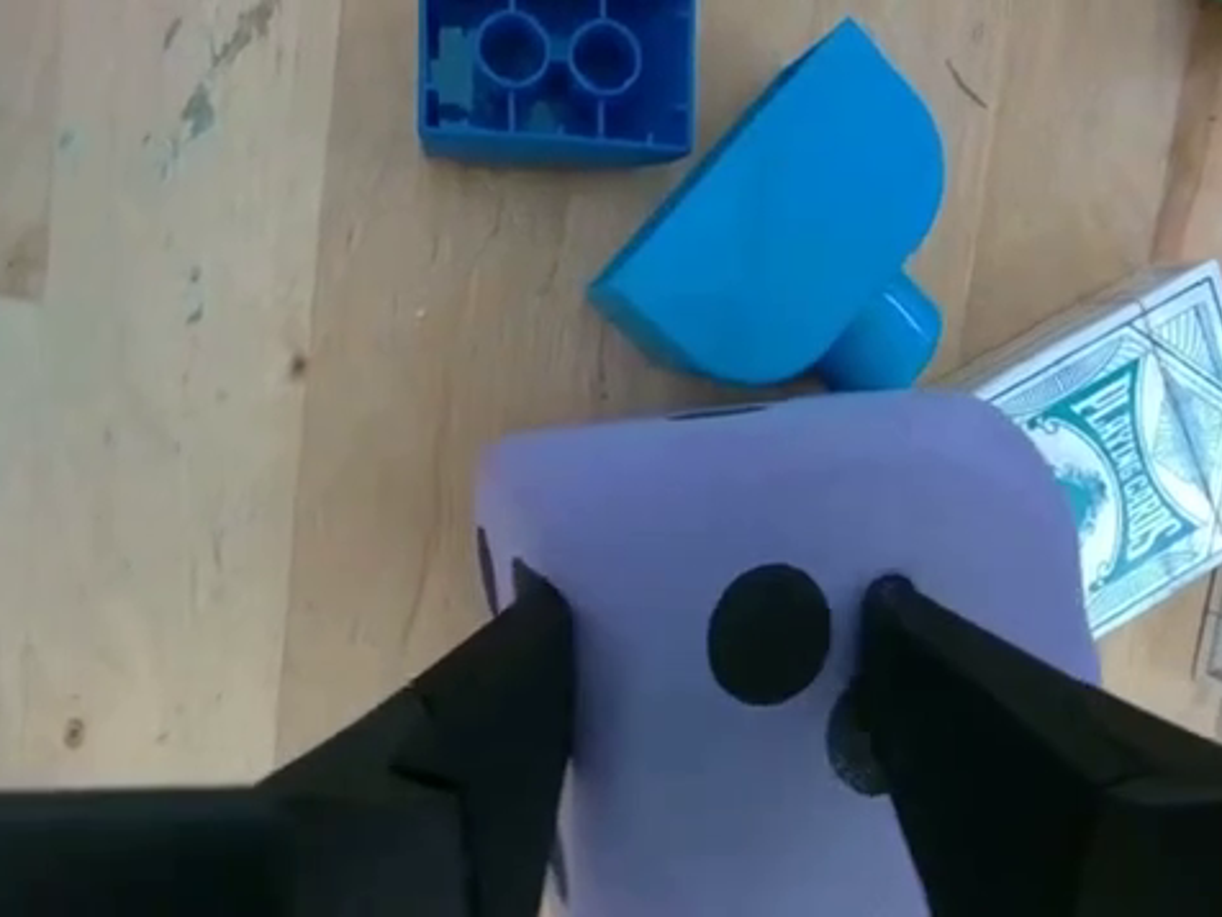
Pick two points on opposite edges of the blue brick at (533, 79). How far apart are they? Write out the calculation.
Physical size ≈ 4.3 cm
Edges: (419, 79), (691, 79)
Size in pixels = 691 - 419 = 272 px
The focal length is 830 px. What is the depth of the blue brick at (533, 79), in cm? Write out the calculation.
Depth = focal length * physical size / size in pixels = 830 * 4.3 / 272 = 13.1 cm
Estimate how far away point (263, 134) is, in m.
0.130
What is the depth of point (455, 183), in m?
0.139
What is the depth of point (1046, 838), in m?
0.063
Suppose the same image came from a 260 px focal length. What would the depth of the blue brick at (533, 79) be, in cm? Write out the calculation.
Depth = focal length * physical size / size in pixels = 260 * 4.3 / 272 = 4.1 cm
